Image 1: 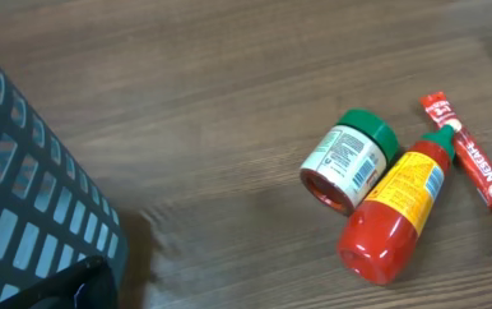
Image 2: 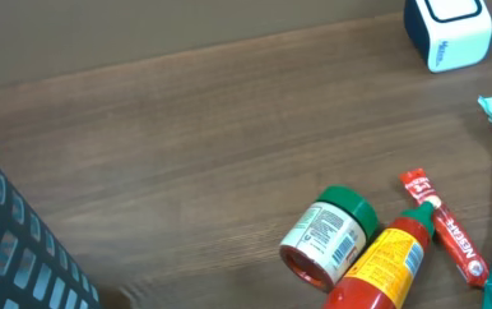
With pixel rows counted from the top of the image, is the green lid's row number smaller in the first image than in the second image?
yes
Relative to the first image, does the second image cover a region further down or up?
up
